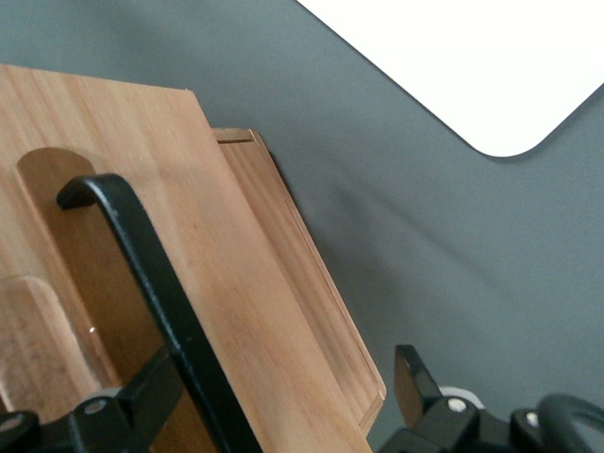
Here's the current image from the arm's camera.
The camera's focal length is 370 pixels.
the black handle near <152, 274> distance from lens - 12.4 centimetres.
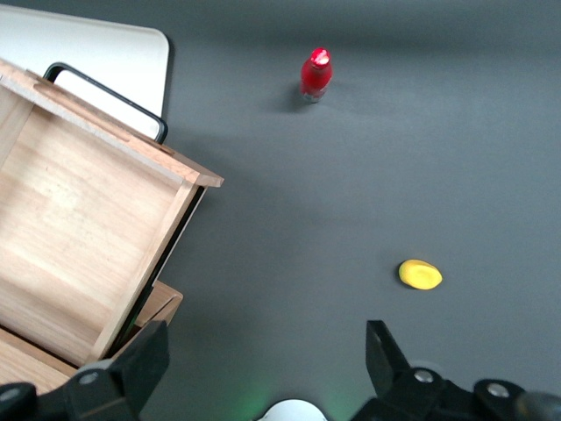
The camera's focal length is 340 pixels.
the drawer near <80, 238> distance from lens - 49.8 centimetres.
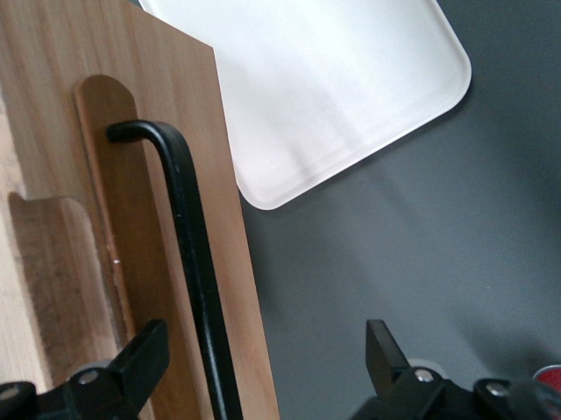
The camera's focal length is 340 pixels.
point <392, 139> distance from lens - 34.4 centimetres.
